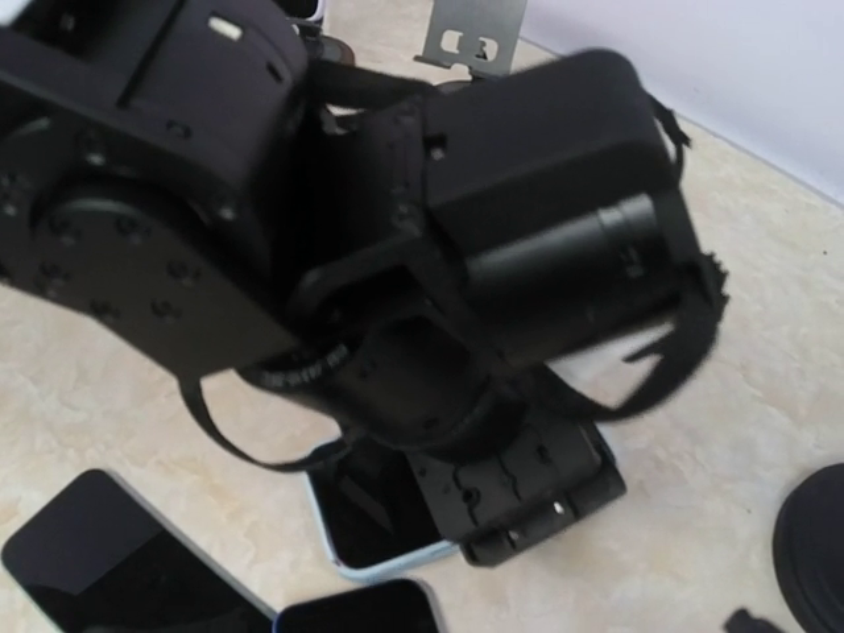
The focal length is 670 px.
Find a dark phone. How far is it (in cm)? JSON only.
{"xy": [397, 605], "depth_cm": 28.6}
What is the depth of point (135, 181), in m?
0.111
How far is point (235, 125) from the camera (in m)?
0.123
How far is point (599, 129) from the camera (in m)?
0.127
